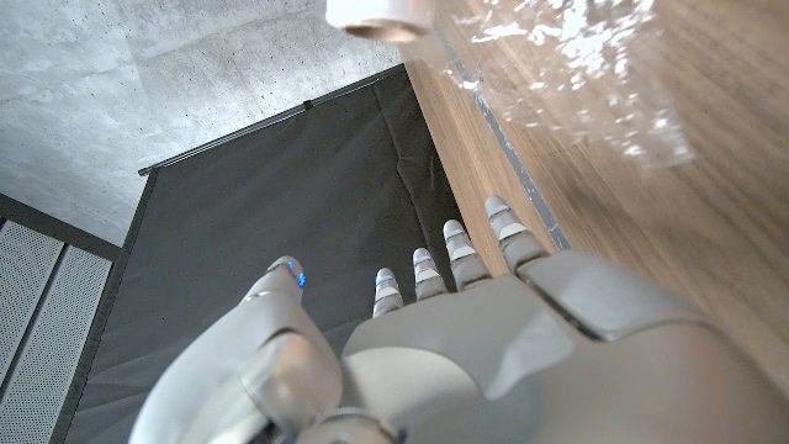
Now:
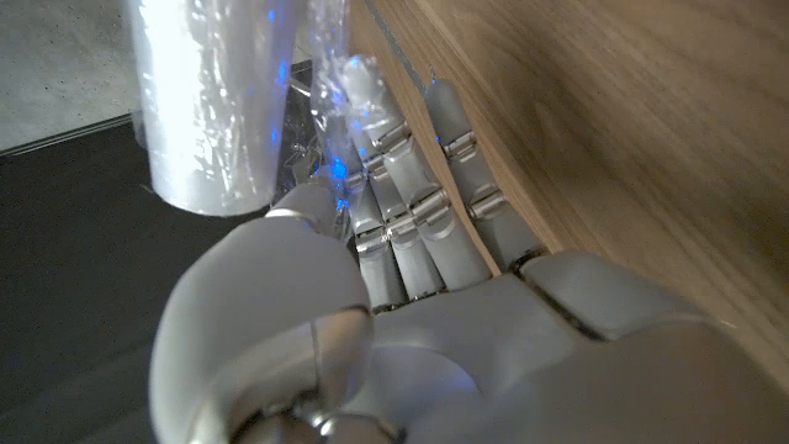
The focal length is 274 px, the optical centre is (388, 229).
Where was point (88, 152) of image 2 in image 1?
[208, 162]
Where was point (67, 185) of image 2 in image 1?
[193, 188]
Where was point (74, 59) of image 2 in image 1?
[204, 92]
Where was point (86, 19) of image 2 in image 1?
[212, 59]
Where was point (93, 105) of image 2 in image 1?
[214, 126]
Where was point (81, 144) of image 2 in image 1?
[204, 157]
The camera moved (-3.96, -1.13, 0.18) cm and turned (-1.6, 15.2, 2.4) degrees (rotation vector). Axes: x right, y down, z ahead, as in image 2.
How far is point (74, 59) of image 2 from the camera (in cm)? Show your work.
Same point in image 1: (204, 92)
Lens distortion: small, but non-square pixels can throw off triangulation
Estimated depth ≈ 68.4 cm
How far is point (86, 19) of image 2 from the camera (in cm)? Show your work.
Same point in image 1: (212, 59)
Lens distortion: small, but non-square pixels can throw off triangulation
Estimated depth ≈ 63.9 cm
